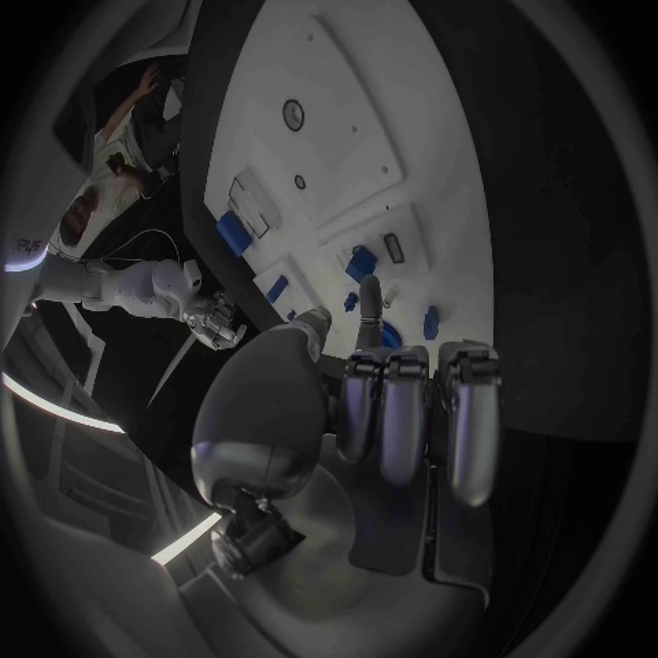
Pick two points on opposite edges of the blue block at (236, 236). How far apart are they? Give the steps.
Real size ~ 5.8 cm
Endpoints: (222, 217), (246, 249)
Apparent size = sqrt((246 - 222)**2 + (249 - 217)**2) = 40 px
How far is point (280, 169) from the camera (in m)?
0.155
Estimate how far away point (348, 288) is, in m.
0.236
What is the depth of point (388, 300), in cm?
18.9
